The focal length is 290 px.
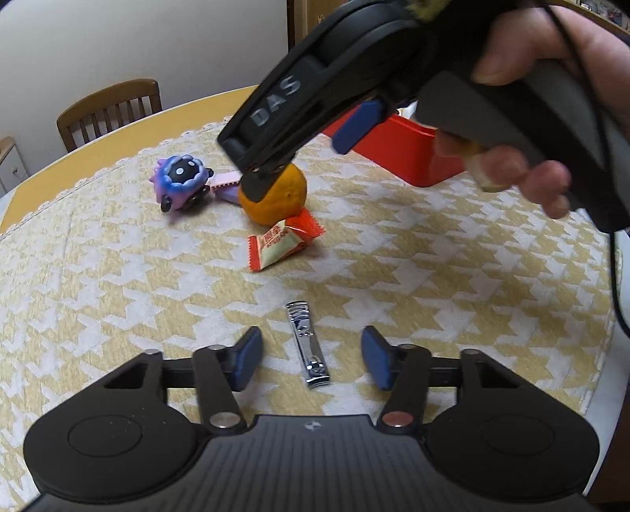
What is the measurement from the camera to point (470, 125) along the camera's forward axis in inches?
4.29

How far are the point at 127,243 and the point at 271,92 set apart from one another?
20.4 cm

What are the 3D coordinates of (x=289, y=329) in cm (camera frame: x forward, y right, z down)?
(17.0, -1.3, 3.9)

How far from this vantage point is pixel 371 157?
30.4 centimetres

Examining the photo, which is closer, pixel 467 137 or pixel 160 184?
pixel 467 137

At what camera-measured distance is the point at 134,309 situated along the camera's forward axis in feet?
0.58

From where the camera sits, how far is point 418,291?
0.616 ft

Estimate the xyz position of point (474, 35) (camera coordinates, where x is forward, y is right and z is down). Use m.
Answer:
(0.067, 0.056, -0.078)

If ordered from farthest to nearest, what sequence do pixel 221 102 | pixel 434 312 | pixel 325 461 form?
pixel 221 102
pixel 434 312
pixel 325 461

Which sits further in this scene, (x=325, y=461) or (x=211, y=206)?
(x=211, y=206)

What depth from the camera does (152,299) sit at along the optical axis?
0.18 metres

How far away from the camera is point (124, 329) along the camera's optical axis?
0.17m

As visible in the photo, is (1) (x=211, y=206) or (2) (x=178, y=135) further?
(2) (x=178, y=135)

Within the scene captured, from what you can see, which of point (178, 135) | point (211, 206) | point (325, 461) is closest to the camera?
point (325, 461)

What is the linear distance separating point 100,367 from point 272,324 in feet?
0.39

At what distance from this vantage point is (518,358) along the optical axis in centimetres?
14.9

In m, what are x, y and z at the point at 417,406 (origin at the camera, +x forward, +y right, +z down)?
(0.061, 0.025, 0.034)

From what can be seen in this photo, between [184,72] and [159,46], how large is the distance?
16.9 centimetres

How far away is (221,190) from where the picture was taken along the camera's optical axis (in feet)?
0.80

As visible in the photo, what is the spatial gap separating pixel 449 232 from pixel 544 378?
14.1 cm

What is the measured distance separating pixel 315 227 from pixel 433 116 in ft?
0.35

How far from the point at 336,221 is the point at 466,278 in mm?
111

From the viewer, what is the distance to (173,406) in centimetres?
13.5
